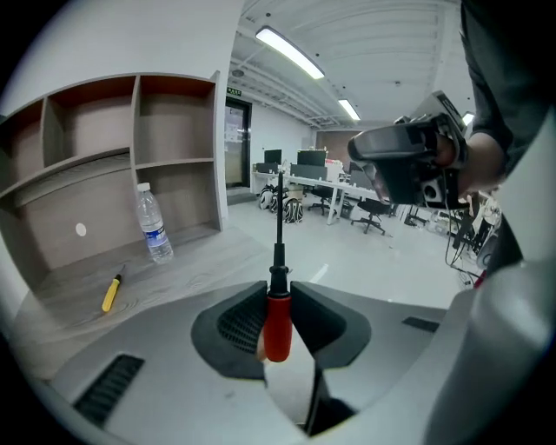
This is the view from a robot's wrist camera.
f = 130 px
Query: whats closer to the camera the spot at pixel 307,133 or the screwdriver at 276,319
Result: The screwdriver at 276,319.
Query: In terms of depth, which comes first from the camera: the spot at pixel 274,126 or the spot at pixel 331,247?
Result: The spot at pixel 331,247.
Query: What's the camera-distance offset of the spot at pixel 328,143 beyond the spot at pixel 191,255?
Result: 4.02 m.
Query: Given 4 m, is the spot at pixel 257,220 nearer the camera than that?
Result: Yes.
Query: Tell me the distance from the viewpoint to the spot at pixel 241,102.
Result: 2.50 m.
